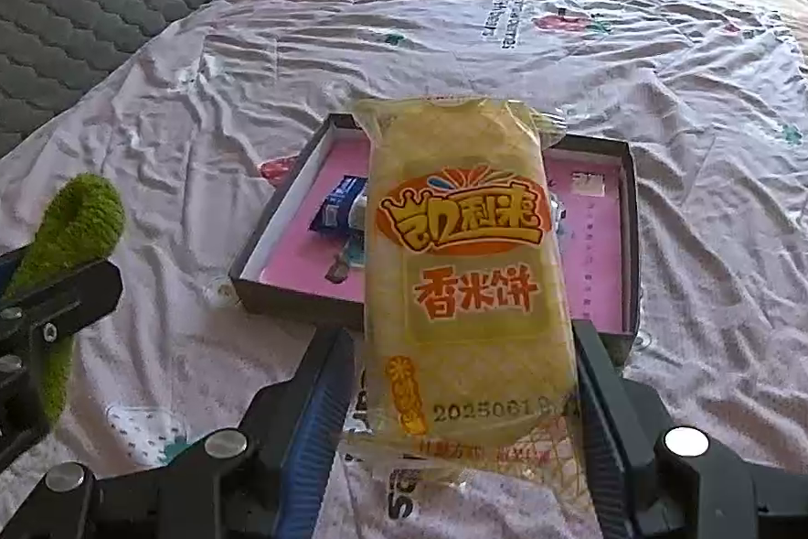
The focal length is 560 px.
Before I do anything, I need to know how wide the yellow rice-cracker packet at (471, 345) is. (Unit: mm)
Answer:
Approx. 38mm
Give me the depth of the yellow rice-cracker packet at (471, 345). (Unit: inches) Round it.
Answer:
Approx. 4in
